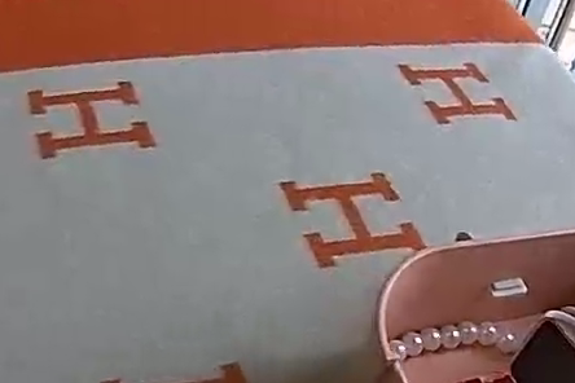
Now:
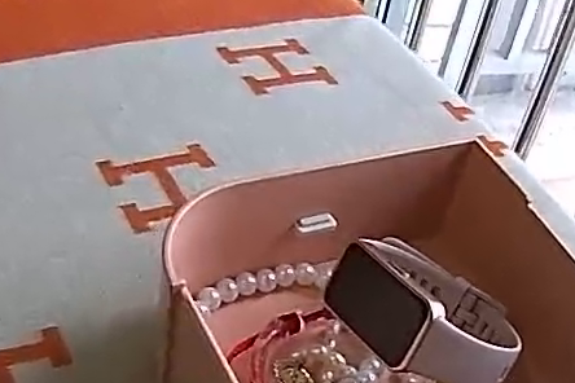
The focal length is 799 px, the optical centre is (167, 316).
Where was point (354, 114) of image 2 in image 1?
[532, 156]
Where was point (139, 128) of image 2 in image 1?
[322, 148]
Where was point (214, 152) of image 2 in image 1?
[398, 184]
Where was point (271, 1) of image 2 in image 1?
[450, 18]
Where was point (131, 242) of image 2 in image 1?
[315, 277]
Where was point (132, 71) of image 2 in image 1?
[313, 82]
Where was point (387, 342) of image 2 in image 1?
out of view
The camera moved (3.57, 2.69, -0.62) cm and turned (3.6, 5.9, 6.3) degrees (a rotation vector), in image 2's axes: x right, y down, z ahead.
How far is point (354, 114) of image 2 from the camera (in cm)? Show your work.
In image 1: (532, 156)
Lens distortion: too large to triangulate
Depth by eye ≈ 35.4 cm
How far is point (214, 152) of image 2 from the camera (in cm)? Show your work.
In image 1: (398, 184)
Lens distortion: too large to triangulate
Depth by eye ≈ 32.7 cm
